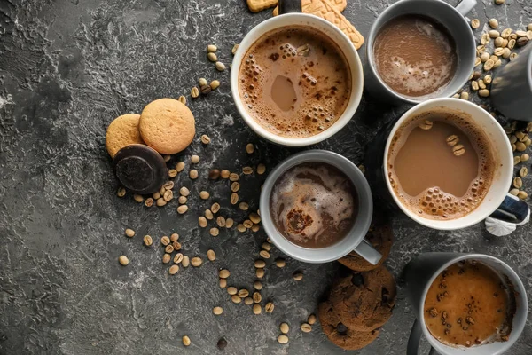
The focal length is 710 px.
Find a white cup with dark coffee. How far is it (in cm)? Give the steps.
Pixel: (451, 166)
Edges: (396, 122), (520, 221)
Span in pixels = √((520 - 396)² + (221 - 122)²) = 159 px
Actual span ≈ 11.7 cm
Distance = focal length · actual span / span in pixels = 710 · 11.7 / 159 = 52.2 cm
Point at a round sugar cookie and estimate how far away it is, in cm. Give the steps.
Pixel: (167, 126)
Edges: (144, 108), (190, 143)
Span in pixels = √((190 - 144)² + (143 - 108)²) = 58 px
Actual span ≈ 4.5 cm
Distance = focal length · actual span / span in pixels = 710 · 4.5 / 58 = 55.1 cm
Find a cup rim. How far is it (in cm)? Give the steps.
Pixel: (439, 222)
Edges: (435, 99), (453, 229)
Span in pixels = √((453 - 435)² + (229 - 99)²) = 131 px
Actual span ≈ 9.3 cm
Distance = focal length · actual span / span in pixels = 710 · 9.3 / 131 = 50.4 cm
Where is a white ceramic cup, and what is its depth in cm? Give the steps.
Pixel: (500, 173)
Edges: (427, 100), (505, 219)
Span in pixels = √((505 - 427)² + (219 - 100)²) = 142 px
Actual span ≈ 10.2 cm
Distance = focal length · actual span / span in pixels = 710 · 10.2 / 142 = 51.0 cm
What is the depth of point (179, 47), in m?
0.572
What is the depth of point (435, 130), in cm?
52.9
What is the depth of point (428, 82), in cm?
52.7
